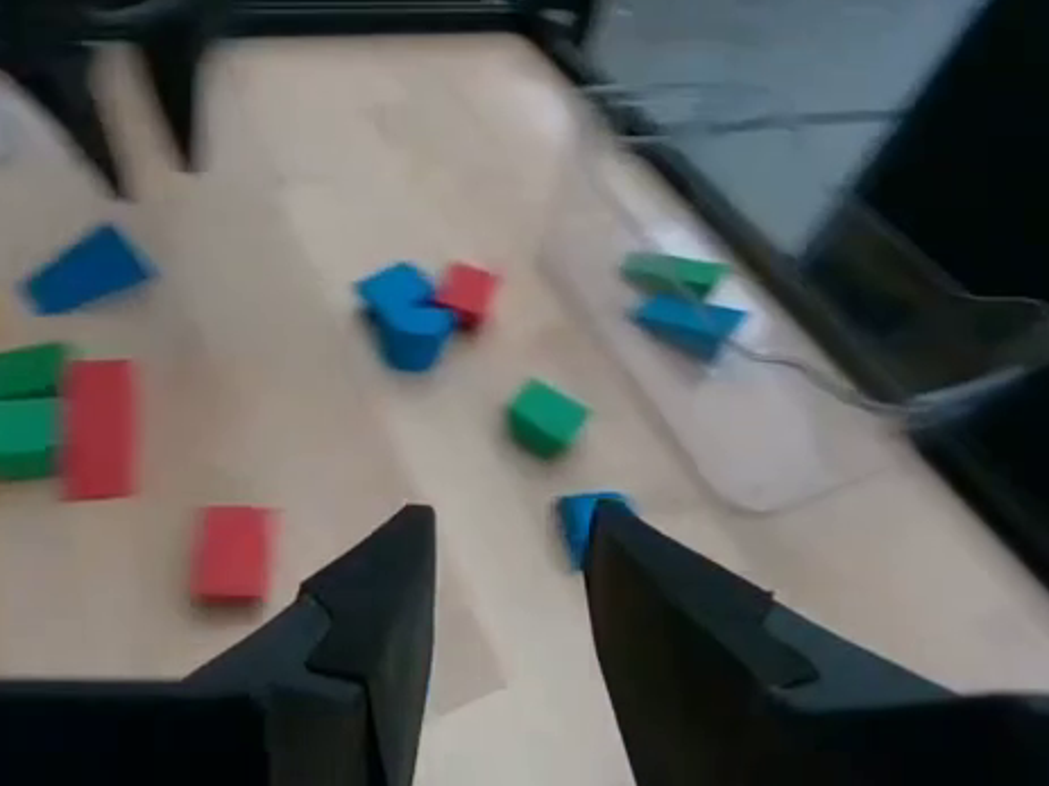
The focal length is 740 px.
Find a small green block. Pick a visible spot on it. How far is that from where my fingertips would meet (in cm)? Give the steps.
Where the fingertips would meet: pixel (522, 527), depth: about 10.9 cm
Small green block: pixel (7, 429), depth: about 31.8 cm
Ahead = object depth - fingertip depth = 31.8 - 10.9 = 20.9 cm
Right of the fingertips: about -20.3 cm
Down from the fingertips: about -0.7 cm
Distance = sqrt(ahead^2 + right^2 + down^2) = sqrt(20.9^2 + (-20.3)^2 + (-0.7)^2) = 29.1 cm
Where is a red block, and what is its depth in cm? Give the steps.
Position in the image: (98, 397)
Opposite edges: (98, 361), (98, 497)
Size in the image = 497 - 361 = 136 px
True size: about 6.4 cm
Distance = focal length * true size / size in the image = 740 * 6.4 / 136 = 34.8 cm
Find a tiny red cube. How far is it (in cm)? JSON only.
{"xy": [467, 288], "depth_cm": 43.1}
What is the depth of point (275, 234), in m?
0.463
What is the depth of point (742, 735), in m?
0.062
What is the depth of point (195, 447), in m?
0.354
